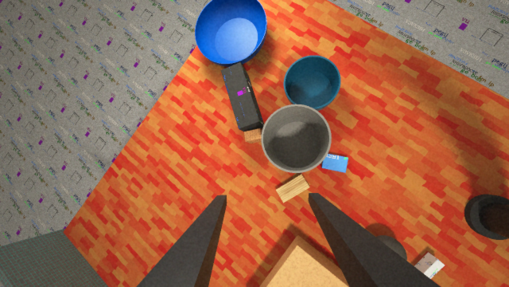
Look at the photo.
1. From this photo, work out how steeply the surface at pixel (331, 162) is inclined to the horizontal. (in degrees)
0
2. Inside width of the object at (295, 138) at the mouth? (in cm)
12.4
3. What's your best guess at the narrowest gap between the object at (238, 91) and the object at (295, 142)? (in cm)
3.0
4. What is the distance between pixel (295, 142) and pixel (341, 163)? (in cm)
12.1
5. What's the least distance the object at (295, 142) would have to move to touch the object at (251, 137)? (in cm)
1.8
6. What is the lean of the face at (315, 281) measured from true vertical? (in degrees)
90
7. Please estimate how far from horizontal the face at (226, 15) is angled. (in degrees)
38
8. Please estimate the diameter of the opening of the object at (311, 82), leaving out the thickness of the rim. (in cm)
12.1
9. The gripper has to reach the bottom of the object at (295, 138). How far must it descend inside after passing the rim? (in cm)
14.7
